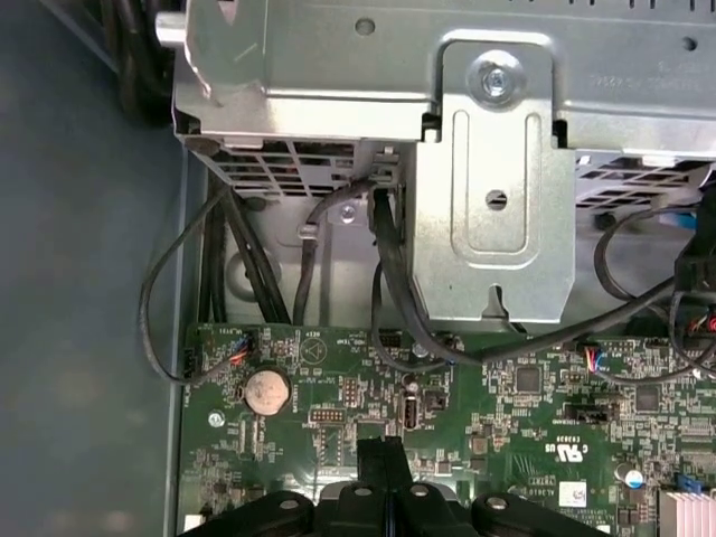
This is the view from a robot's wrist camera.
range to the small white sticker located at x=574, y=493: 8.2 in
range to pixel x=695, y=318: 8.3 in
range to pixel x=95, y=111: 5.1 in
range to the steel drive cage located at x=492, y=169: 5.2 in
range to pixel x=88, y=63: 5.0 in
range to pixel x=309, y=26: 5.2 in
